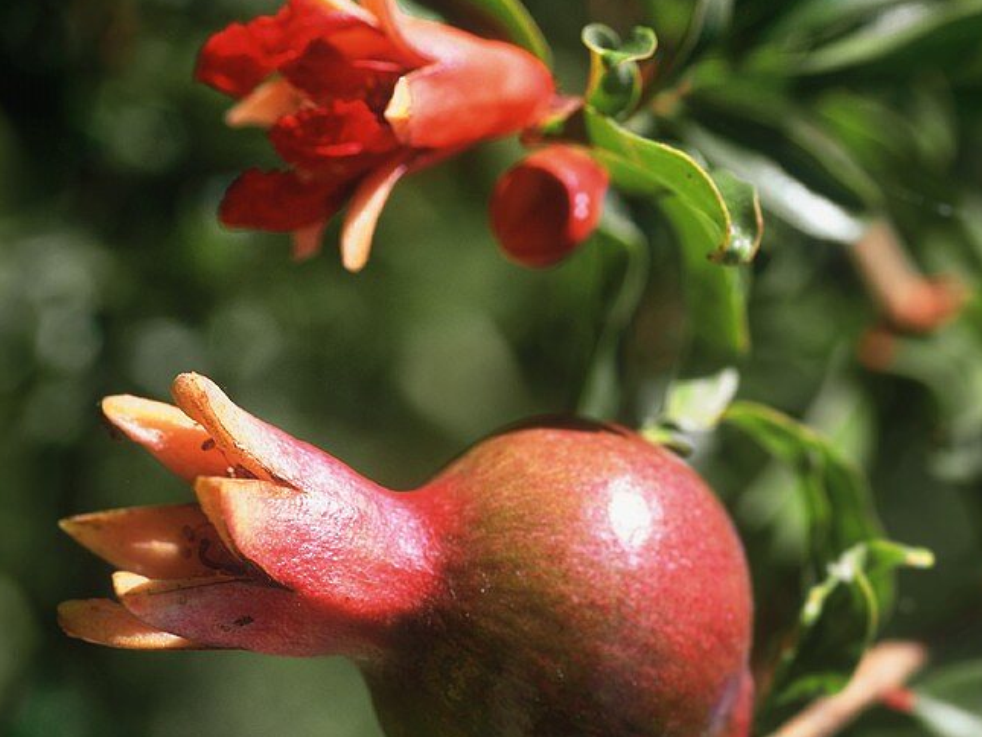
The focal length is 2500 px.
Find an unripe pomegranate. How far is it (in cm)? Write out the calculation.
Location: (452, 596)
Endpoints: (72, 520), (745, 661)
Size in the image = sqrt((745 - 72)**2 + (661 - 520)**2) = 688 px
Real size ~ 6.4 cm
Depth = focal length * real size / size in the image = 2500 * 6.4 / 688 = 23.3 cm
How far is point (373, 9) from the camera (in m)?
0.239
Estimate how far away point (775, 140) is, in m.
0.280
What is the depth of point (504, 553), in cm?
23.2
